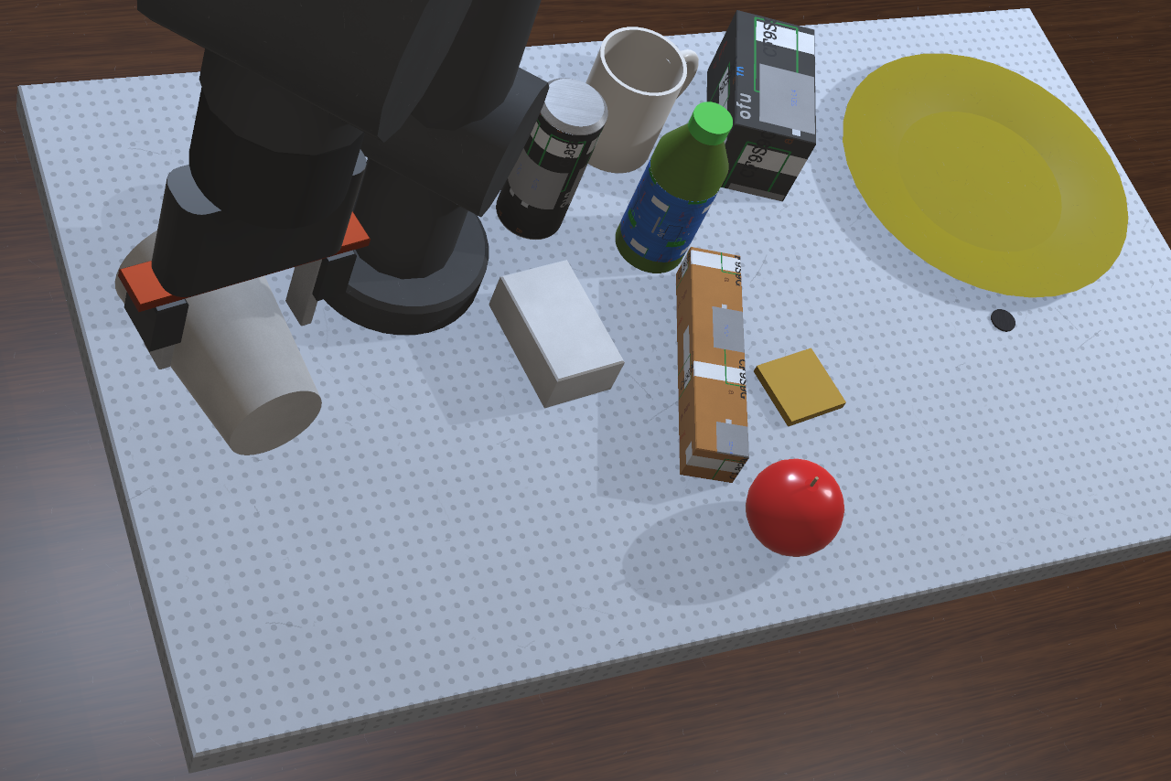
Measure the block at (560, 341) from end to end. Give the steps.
True span ≈ 10.3 cm
Edge pixels: (523, 270), (589, 394)
Span in pixels = √((589 − 523)² + (394 − 270)²) = 140 px
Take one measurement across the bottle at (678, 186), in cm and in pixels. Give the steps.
True span ≈ 5.4 cm
Edge pixels: (645, 170), (711, 202)
Span in pixels = √((711 − 645)² + (202 − 170)²) = 73 px
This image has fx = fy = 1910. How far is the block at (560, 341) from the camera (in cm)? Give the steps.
Distance = focal length × true span / span in pixels = 1910 × 10.3 / 140 = 140.5 cm
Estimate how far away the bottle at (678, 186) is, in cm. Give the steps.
Distance = focal length × true span / span in pixels = 1910 × 5.4 / 73 = 141.3 cm
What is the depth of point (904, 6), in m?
3.140
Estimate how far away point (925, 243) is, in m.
1.569
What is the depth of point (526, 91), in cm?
124.8
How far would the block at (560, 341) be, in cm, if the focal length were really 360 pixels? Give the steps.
Distance = focal length × true span / span in pixels = 360 × 10.3 / 140 = 26.5 cm
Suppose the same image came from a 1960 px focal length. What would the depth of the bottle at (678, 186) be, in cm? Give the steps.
Distance = focal length × true span / span in pixels = 1960 × 5.4 / 73 = 145.0 cm
